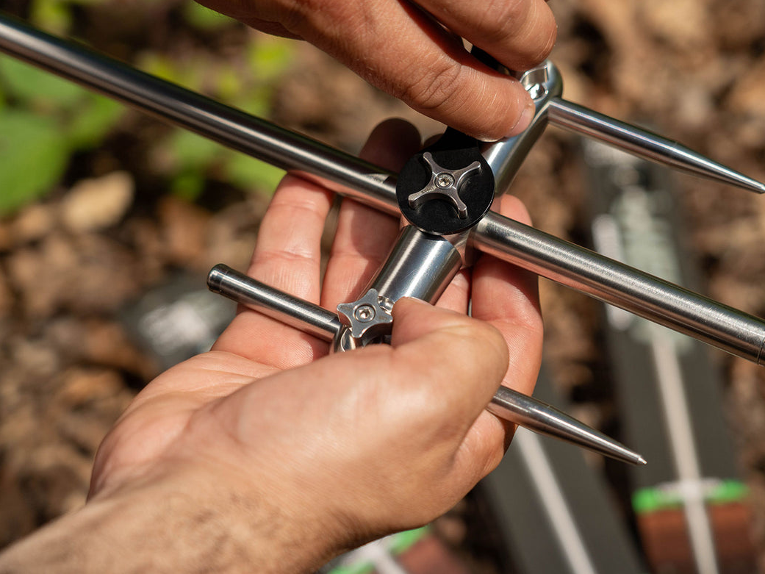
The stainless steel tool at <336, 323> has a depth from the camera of 25 centimeters.
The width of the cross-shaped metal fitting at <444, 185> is 2 centimeters.
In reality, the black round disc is 3 centimeters wide.
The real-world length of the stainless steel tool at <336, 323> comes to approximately 13 centimeters.
